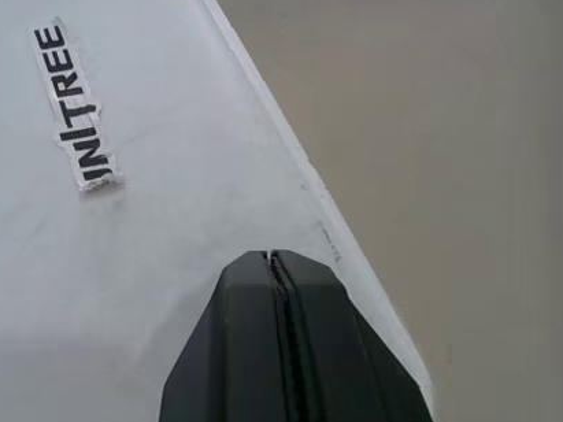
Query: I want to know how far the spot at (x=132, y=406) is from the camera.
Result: 3.5 in, roughly.
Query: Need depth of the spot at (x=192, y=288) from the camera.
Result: Roughly 3.9 in.
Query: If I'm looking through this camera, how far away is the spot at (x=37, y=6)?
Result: About 5.3 in.
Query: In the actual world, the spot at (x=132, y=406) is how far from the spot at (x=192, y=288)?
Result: My estimate is 0.9 in.
